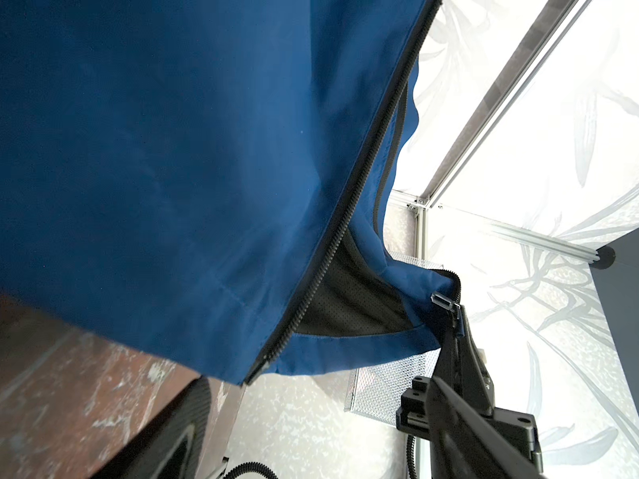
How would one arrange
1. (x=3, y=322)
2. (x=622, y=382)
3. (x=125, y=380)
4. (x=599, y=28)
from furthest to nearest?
(x=622, y=382) → (x=599, y=28) → (x=125, y=380) → (x=3, y=322)

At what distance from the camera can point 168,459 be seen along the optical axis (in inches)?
2.40

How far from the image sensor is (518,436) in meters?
0.19

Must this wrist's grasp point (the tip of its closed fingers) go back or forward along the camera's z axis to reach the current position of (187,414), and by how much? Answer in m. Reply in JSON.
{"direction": "back", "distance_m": 0.023}

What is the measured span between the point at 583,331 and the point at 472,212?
1.400 ft

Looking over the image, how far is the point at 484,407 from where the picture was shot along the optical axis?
200 mm

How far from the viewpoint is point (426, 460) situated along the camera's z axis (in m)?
0.56

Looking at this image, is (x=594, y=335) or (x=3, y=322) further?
(x=594, y=335)

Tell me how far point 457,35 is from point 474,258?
1.865 feet

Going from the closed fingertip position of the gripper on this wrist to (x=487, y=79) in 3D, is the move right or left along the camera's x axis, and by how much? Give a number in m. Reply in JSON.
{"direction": "right", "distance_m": 0.367}

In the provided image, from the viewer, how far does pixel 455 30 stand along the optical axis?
53.5 centimetres

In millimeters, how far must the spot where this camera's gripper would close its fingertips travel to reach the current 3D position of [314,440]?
570

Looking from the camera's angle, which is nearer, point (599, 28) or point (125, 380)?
point (125, 380)

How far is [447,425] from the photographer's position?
3.43 inches

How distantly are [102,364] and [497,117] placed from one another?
764 millimetres

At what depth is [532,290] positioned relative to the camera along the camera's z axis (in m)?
0.82

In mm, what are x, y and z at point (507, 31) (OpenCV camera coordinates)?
(361, -373, 519)

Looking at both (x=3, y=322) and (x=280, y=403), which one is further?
(x=280, y=403)

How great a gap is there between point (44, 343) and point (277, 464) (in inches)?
23.38

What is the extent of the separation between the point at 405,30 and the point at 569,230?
101.9 cm

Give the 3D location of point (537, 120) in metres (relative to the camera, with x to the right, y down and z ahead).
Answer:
(0.503, -0.258, 0.628)

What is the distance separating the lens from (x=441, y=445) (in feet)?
0.29

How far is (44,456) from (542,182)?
987 mm

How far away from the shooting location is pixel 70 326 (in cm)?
8.1

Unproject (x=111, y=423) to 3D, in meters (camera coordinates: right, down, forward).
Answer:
(-0.089, 0.074, 0.114)

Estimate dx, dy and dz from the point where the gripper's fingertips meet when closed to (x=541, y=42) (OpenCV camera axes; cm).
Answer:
(41.2, -39.0, 40.7)

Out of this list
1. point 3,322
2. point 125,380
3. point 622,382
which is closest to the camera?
point 3,322
